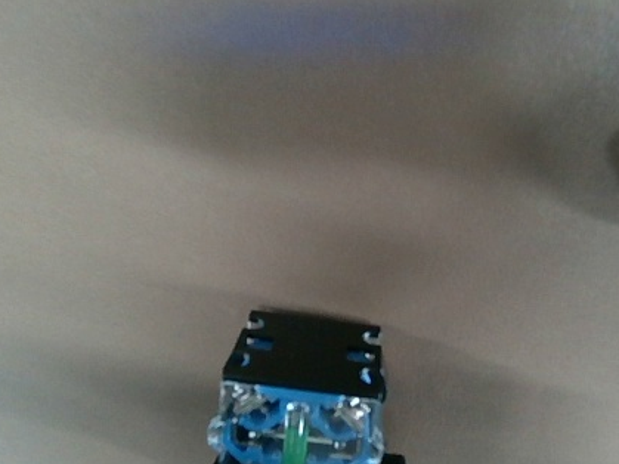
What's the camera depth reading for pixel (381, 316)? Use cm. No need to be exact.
14 cm.
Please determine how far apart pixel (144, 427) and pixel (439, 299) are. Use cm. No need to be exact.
9 cm.
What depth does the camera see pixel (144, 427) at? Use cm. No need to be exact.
16 cm.
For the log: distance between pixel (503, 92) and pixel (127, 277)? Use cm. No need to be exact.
10 cm.
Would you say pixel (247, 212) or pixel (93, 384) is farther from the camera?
Pixel (93, 384).
